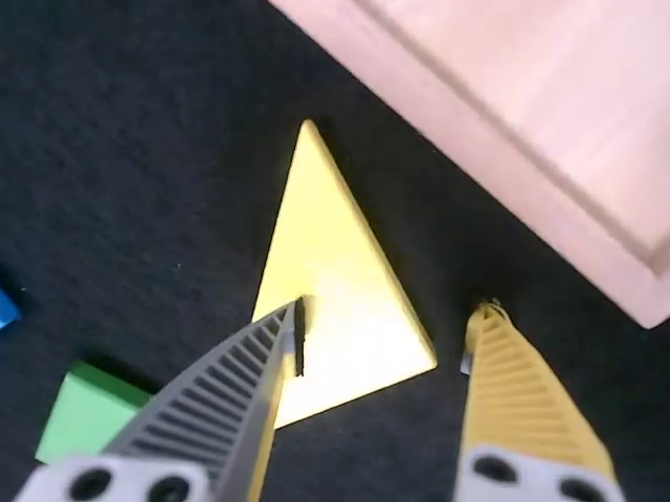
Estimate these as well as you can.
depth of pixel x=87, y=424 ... 5.6 inches
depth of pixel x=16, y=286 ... 5.6 inches
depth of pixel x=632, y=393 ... 5.0 inches
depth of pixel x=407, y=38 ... 3.9 inches
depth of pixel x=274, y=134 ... 4.6 inches
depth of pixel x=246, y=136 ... 4.6 inches
